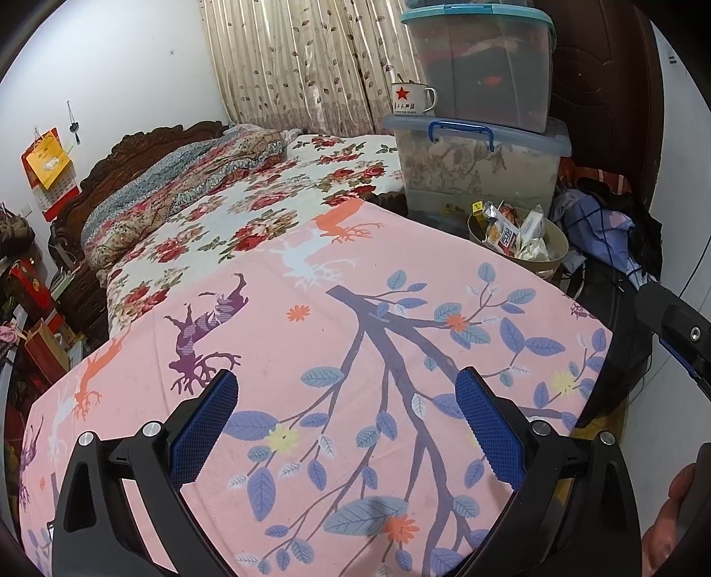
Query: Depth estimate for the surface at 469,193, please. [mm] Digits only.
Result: 585
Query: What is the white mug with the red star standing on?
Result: The lid of the lower plastic storage box
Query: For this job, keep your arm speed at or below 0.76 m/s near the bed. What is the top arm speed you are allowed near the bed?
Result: My top arm speed near the bed is 0.76 m/s.
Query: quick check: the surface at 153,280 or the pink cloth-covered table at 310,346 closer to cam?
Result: pink cloth-covered table at 310,346
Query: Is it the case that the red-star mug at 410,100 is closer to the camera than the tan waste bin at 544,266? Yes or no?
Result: No
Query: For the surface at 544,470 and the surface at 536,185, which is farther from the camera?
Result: surface at 536,185
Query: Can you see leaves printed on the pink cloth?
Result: Yes, the pink cloth has leaves printed on it.
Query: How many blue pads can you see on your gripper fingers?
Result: Two
